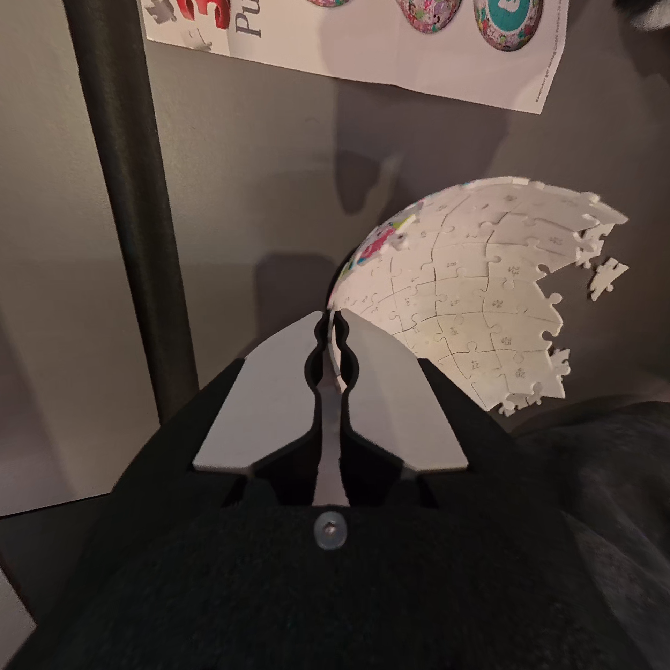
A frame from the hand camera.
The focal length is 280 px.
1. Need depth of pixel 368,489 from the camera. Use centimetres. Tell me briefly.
The camera is 21.8 cm from pixel 368,489.
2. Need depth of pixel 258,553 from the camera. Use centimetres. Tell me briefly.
The camera is 4.6 cm from pixel 258,553.
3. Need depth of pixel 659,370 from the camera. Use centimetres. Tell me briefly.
The camera is 34.5 cm from pixel 659,370.
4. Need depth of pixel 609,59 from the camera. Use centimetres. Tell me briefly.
The camera is 17.5 cm from pixel 609,59.
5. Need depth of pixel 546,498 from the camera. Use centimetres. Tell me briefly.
The camera is 5.7 cm from pixel 546,498.
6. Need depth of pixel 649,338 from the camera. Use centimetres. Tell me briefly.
The camera is 31.0 cm from pixel 649,338.
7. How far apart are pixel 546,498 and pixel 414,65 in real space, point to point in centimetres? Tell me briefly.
Looks like 18.9 cm.
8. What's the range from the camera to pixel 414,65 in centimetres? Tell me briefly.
About 14.1 cm.
